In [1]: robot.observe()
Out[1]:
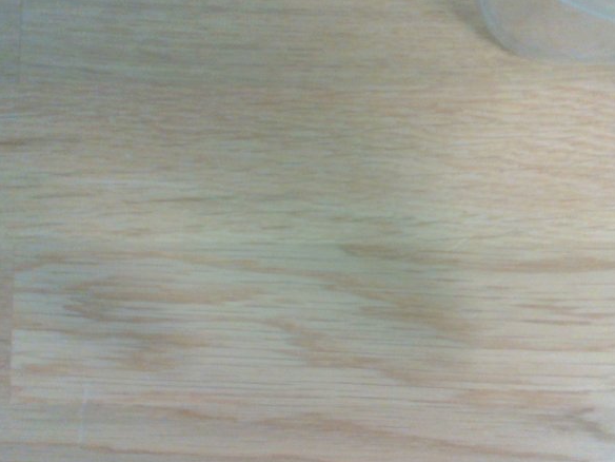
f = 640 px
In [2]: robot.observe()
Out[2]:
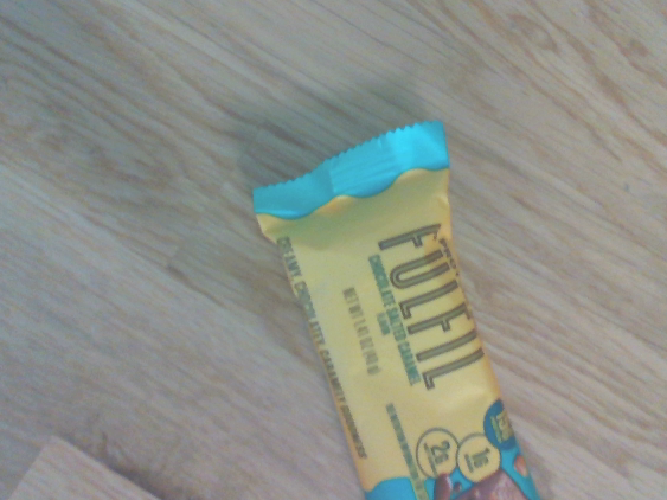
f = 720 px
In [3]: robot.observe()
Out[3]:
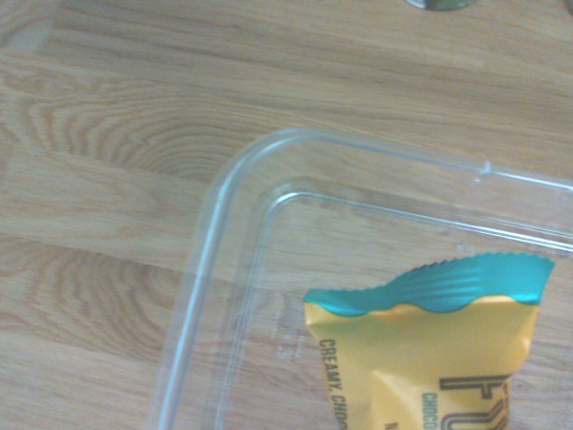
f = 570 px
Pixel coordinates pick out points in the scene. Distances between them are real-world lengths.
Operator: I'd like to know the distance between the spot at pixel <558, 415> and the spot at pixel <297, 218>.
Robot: 173 millimeters.
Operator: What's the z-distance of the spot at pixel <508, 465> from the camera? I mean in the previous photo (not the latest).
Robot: 196 millimeters.
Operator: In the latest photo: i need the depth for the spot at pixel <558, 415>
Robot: 309 millimeters.
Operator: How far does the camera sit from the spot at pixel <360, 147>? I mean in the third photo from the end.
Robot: 204 millimeters.
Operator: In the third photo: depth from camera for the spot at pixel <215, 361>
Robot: 309 millimeters.
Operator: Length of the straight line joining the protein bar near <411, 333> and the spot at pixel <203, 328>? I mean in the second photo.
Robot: 59 millimeters.
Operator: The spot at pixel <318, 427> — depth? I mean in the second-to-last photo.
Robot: 209 millimeters.
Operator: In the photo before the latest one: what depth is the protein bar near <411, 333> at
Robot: 191 millimeters.
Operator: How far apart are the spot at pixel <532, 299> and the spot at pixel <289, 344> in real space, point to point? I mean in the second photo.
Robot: 74 millimeters.
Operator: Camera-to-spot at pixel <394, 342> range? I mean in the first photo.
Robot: 202 millimeters.
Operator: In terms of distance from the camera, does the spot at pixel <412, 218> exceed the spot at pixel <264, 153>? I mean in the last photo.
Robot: Yes.
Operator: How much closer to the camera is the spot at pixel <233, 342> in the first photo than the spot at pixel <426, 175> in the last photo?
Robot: 111 millimeters.
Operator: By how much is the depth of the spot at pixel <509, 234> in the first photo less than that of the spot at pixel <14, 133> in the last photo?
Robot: 123 millimeters.
